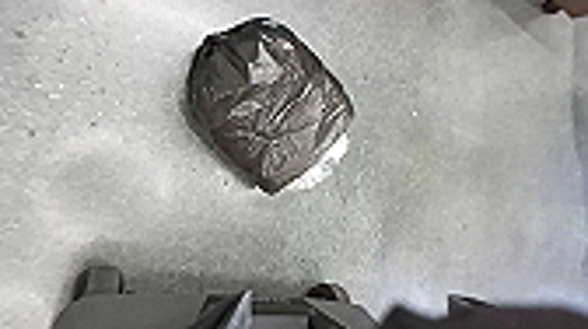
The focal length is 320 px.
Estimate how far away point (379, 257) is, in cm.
109.5
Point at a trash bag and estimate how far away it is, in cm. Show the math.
Pixel: (271, 106)
Edge pixels: (206, 37), (323, 163)
Size in the image = √((323 - 206)² + (163 - 37)²) = 172 px
Real size ≈ 36.1 cm
Depth = focal length · real size / size in the image = 320 · 36.1 / 172 = 67.2 cm
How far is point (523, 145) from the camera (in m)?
1.575
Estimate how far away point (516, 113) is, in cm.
152.0
